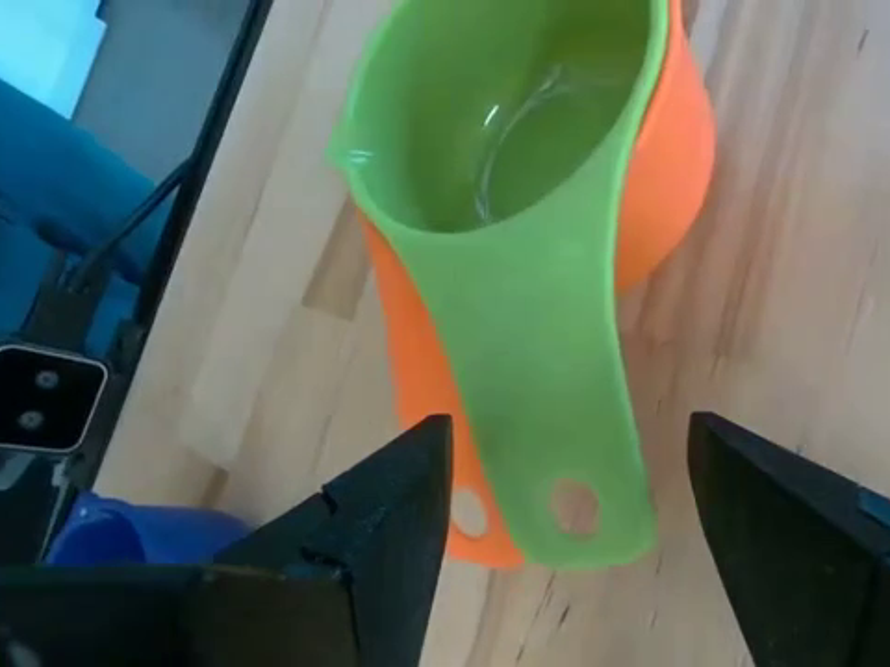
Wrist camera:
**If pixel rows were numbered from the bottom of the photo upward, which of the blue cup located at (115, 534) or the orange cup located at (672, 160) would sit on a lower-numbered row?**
the blue cup

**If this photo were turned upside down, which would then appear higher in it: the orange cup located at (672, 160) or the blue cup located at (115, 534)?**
the blue cup

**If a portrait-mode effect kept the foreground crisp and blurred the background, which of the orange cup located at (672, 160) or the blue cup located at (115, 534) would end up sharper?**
the orange cup

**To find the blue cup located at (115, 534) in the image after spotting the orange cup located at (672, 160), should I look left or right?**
left

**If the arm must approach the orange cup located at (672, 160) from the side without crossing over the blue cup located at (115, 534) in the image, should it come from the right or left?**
right

